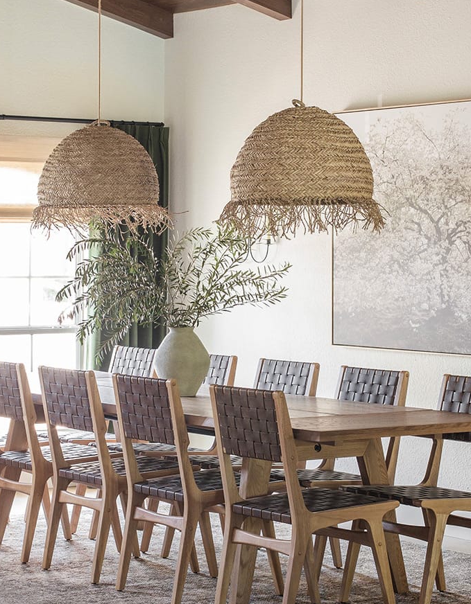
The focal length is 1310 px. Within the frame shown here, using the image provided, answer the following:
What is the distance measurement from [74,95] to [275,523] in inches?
118

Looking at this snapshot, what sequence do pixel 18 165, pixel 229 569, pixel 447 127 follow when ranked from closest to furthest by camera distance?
pixel 229 569 < pixel 447 127 < pixel 18 165

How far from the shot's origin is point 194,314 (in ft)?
26.9

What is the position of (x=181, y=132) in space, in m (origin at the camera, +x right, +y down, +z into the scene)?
(-0.36, -1.12, 8.57)

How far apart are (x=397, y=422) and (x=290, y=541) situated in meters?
0.71

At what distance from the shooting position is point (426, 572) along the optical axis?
5.05 metres

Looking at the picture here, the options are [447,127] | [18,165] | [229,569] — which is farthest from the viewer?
[18,165]

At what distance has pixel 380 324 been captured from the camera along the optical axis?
7.17m

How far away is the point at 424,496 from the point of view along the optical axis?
5177mm

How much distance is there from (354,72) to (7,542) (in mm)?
3182

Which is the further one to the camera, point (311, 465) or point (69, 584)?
point (311, 465)

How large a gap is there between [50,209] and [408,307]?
2.01 m

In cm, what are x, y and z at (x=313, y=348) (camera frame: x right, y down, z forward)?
(45, 27, 765)

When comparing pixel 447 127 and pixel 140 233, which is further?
pixel 140 233

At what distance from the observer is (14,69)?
809cm

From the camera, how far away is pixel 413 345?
23.0ft

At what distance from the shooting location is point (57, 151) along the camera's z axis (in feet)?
20.7

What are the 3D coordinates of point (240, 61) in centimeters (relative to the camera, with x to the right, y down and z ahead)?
(3, -150, 808)

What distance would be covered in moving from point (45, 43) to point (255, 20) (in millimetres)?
1355

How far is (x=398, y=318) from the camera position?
707 centimetres

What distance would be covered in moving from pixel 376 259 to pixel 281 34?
158 cm

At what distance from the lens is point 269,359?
22.1 feet

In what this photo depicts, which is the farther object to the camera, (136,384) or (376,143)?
(376,143)
